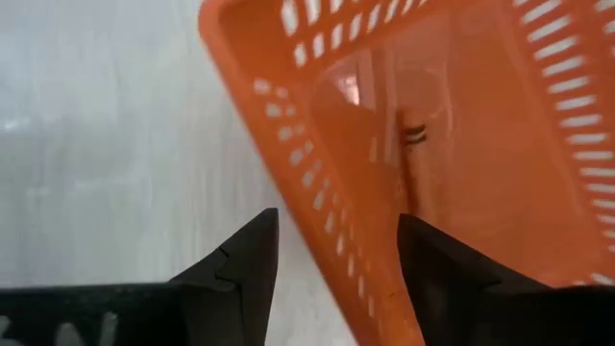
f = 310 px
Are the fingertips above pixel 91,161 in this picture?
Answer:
no
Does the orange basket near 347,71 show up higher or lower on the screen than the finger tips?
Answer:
higher
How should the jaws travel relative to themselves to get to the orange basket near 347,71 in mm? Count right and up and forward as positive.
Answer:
[4, 51, 33]
